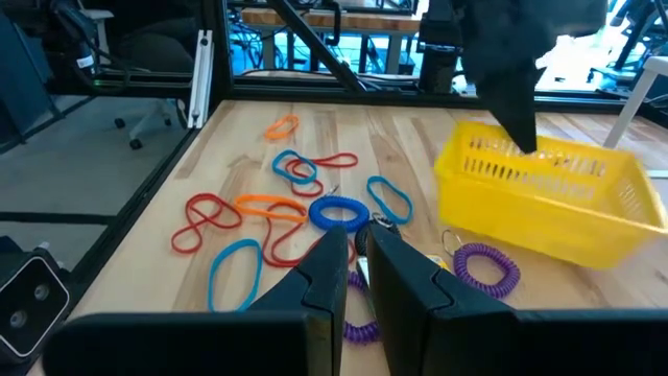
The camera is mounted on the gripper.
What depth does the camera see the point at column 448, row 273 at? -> I'd say 7.3 cm.
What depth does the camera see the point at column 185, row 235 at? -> I'd say 28.8 cm.
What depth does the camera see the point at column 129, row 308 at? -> I'd say 22.7 cm.
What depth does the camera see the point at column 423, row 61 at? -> I'd say 55.7 cm.
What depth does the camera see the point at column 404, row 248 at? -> I'd say 8.6 cm.
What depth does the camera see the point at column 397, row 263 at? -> I'd say 7.9 cm.
